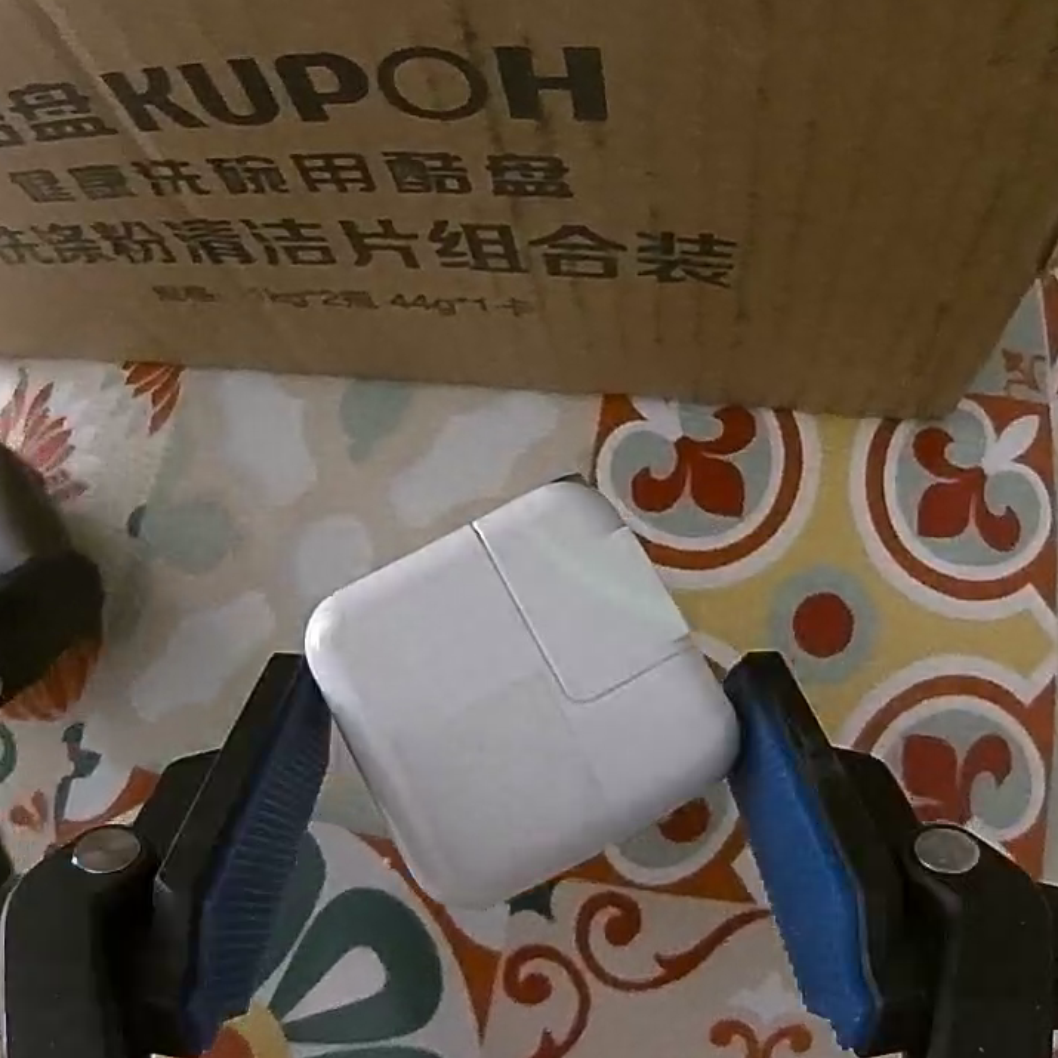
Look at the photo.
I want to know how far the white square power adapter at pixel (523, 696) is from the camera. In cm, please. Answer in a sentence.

The white square power adapter at pixel (523, 696) sits about 10.1 centimeters away.

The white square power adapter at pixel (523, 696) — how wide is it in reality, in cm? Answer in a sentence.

I'd say 4.1 centimeters.

